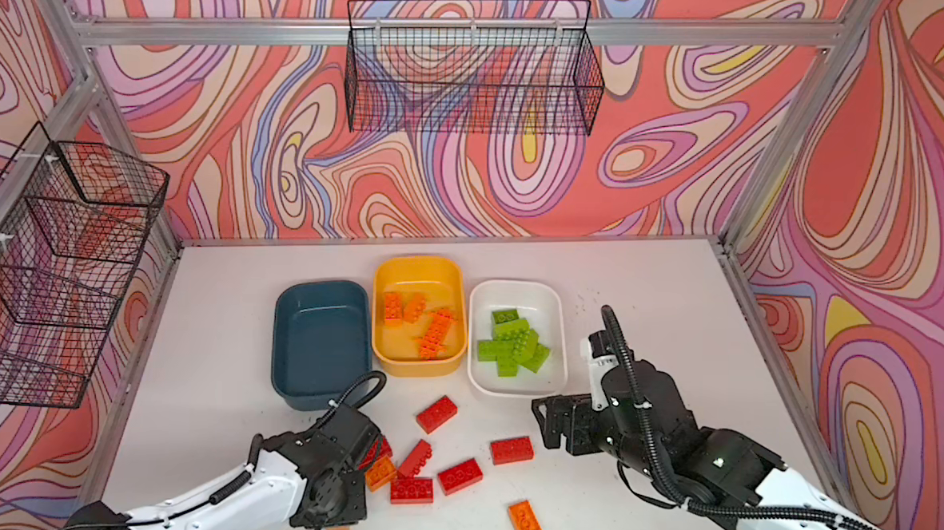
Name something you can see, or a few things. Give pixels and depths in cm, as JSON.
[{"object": "green lego brick", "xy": [512, 334], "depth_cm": 105.8}, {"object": "orange lego chassis plate", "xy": [435, 334], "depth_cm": 106.1}, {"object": "green lego brick", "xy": [535, 361], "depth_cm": 102.4}, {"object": "long green lego brick", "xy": [488, 351], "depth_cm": 104.3}, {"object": "red lego brick", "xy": [461, 475], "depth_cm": 89.3}, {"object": "red lego brick", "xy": [516, 449], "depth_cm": 91.9}]
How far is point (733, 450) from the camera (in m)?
0.55
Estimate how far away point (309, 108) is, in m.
1.06
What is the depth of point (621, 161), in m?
1.16
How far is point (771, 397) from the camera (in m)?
1.01
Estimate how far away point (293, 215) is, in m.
1.24
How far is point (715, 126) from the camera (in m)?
1.09
